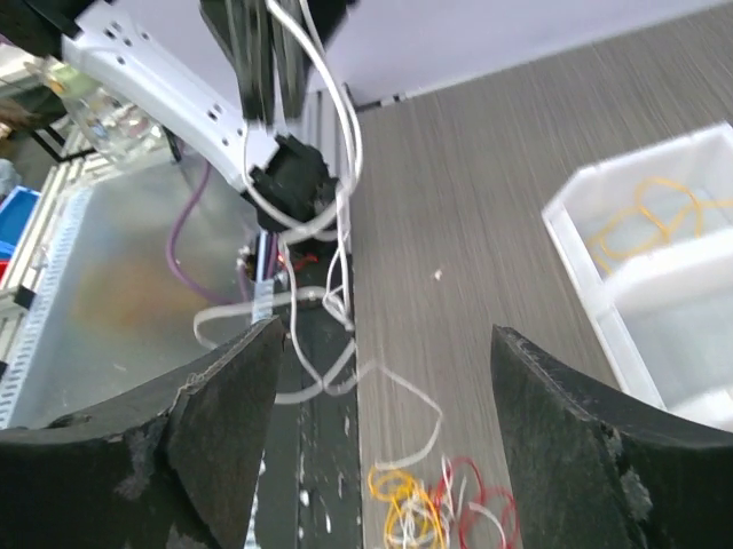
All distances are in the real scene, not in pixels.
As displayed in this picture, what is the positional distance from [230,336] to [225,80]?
1.389ft

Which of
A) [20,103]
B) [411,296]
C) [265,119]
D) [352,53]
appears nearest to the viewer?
[265,119]

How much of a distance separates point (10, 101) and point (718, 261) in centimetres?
175.1

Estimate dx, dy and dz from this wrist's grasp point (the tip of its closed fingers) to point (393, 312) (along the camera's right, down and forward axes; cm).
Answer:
(2.5, 2.5, 39.7)

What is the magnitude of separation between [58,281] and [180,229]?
207 mm

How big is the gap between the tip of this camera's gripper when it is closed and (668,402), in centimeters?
36.8

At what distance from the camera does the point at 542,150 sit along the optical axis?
23.58 inches

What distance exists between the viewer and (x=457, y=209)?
59.3cm

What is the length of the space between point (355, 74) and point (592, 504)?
0.804 meters

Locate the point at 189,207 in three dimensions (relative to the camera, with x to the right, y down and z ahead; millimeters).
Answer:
(-265, -101, 759)

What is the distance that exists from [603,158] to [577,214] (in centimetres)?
11.2

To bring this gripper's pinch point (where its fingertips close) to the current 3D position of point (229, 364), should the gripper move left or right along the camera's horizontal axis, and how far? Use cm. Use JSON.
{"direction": "left", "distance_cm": 3.4}

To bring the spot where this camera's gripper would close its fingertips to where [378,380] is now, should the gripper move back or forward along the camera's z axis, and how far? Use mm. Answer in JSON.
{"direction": "forward", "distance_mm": 359}

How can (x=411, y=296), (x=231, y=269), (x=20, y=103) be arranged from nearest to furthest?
(x=411, y=296)
(x=231, y=269)
(x=20, y=103)

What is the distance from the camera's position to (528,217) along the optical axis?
553 millimetres

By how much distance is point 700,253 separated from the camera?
38.5 centimetres

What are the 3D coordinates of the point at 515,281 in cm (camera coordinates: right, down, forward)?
(15.8, 0.8, 51.5)

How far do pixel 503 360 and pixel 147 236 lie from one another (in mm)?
732

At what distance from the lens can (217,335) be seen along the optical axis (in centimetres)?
61.0

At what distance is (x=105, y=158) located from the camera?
0.887 metres

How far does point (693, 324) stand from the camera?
1.409ft

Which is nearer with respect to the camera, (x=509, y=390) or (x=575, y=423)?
(x=575, y=423)

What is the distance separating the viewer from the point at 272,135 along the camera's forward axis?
0.520 m

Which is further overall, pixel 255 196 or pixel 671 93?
pixel 671 93

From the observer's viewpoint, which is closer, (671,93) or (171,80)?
(171,80)

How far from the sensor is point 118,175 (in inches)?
34.58

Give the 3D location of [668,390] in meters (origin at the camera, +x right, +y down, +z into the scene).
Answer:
(0.260, 0.100, 0.409)
